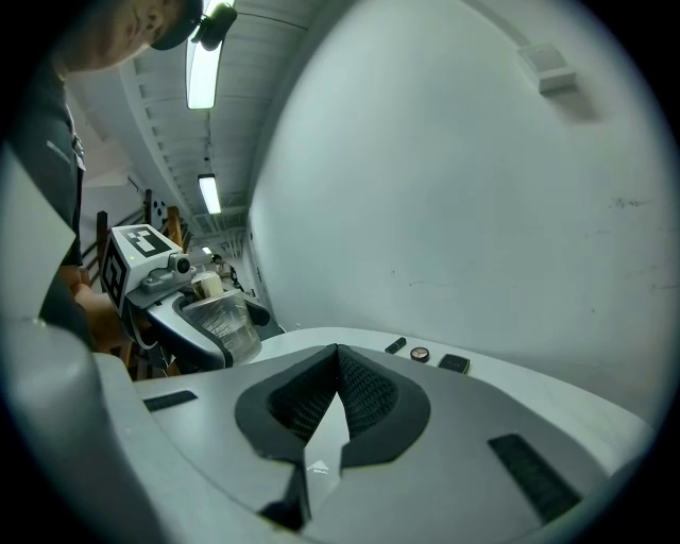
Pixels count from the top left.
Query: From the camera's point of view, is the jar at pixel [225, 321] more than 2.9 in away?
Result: yes
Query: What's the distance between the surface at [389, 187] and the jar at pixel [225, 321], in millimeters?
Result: around 474 mm
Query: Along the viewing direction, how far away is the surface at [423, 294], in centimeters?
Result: around 41.8 cm
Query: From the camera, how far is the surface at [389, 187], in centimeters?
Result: around 41.8 cm
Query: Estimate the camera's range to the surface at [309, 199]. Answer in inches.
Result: around 30.7 in
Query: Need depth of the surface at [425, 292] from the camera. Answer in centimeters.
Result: around 41.1 cm
